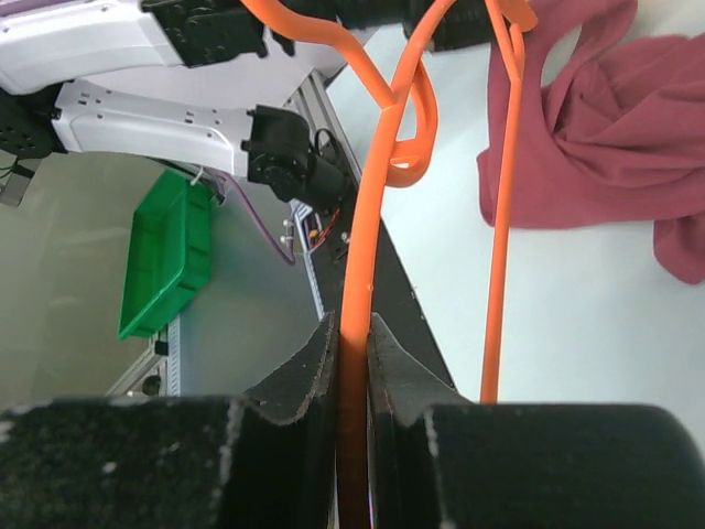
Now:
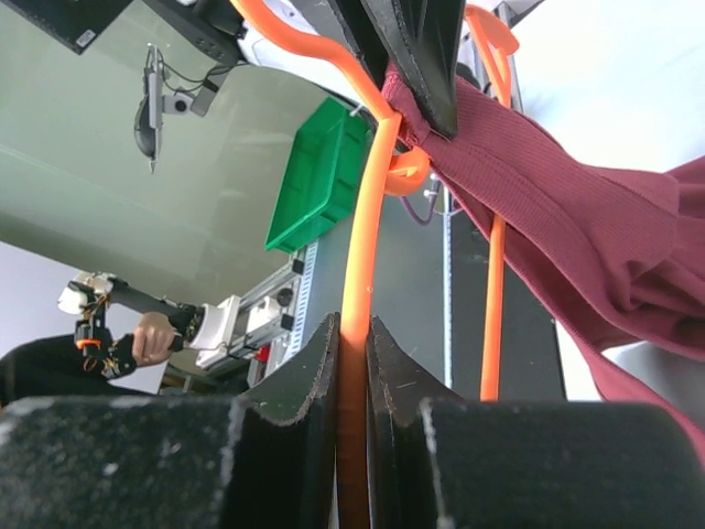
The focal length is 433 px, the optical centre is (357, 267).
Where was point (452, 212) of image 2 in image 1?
[310, 250]
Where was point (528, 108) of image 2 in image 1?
[355, 148]
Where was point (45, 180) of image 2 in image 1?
out of view
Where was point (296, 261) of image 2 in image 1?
[159, 343]
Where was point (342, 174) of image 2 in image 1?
[192, 242]
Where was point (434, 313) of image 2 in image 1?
hidden
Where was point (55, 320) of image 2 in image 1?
out of view
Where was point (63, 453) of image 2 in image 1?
on the gripper
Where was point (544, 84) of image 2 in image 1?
[364, 127]
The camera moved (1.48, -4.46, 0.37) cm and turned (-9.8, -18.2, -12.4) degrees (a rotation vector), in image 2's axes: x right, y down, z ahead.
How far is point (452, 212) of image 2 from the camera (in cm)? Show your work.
Match in image 1: (310, 250)
Lens distortion: small
Corrected for the turn = (310, 250) rotated by (9.8, 18.2, 12.4) degrees = (462, 179)
Disparity in y = 179 - 212 = -33 px
Pixels from centre = 179 - 267 = -88 px
Depth = (focal length * move down - pixels from centre * move ahead) / disparity = (433 * (-4.46) - (-88) * 0.37) / (-33) = (-1931.18 - (-32.56)) / (-33) = -1898.62 / (-33) = 57.5 cm
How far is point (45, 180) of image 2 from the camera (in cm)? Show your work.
Match in image 1: out of view, so can't triangulate
Depth ~ 142.9 cm
